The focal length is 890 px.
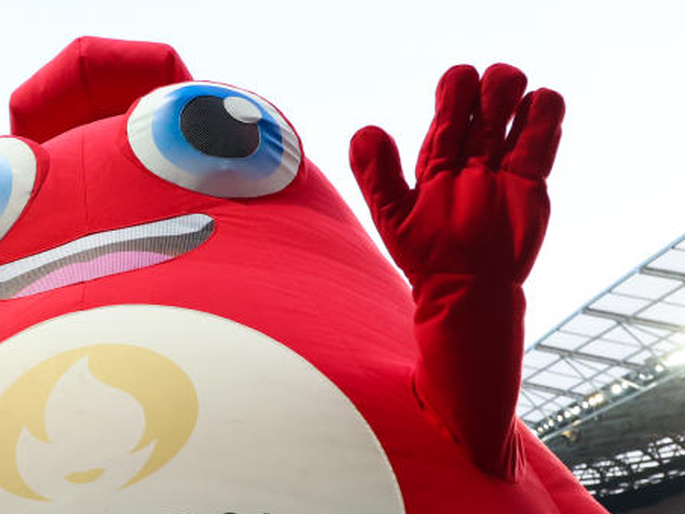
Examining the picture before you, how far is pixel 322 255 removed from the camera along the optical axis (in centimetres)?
224

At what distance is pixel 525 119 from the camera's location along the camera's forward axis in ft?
5.06

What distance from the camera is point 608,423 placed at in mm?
31559

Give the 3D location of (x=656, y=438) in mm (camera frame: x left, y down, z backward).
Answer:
(-11644, 7015, -35098)

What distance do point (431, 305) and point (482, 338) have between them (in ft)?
0.33

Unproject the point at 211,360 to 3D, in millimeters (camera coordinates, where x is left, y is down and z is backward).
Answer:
(239, 188, -1585)

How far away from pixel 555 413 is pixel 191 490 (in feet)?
101

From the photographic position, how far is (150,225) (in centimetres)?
208

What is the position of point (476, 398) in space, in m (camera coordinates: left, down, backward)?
(-0.22, 0.25, -1.56)

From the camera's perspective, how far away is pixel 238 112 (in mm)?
2273

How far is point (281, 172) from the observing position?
7.57 feet

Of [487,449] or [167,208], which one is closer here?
[487,449]

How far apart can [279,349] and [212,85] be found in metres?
0.95

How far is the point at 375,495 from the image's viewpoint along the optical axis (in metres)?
1.46

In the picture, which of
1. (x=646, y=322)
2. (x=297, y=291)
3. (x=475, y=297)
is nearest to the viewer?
(x=475, y=297)

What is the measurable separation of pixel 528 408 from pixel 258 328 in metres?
29.7

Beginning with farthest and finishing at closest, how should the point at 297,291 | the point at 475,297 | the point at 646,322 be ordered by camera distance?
1. the point at 646,322
2. the point at 297,291
3. the point at 475,297

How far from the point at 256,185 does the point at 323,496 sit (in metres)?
1.02

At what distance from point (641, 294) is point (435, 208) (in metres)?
23.9

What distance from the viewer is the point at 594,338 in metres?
26.6

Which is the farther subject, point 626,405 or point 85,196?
point 626,405

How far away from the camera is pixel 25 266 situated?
6.74 ft
